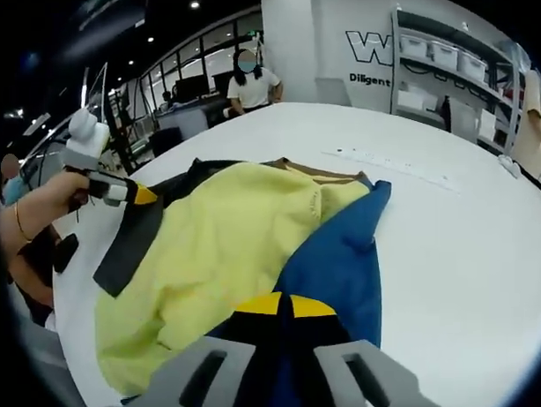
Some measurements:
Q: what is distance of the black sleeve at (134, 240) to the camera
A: Looks like 19.9 centimetres.
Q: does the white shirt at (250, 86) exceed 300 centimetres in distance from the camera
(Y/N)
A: N
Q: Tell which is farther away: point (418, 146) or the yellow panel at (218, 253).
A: I think point (418, 146).
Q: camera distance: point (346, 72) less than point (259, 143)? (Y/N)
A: N
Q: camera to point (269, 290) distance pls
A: It's roughly 14.1 centimetres from the lens.
